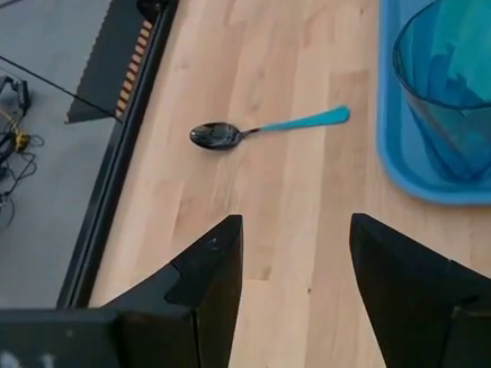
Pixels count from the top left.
From the wrist camera's view, on which side of the gripper, right or left, could another object sit while sharing the cup's side?
right
Suppose the image is cut down the middle and the two halves trade places. Would the cup then sit in the left-hand half?
yes
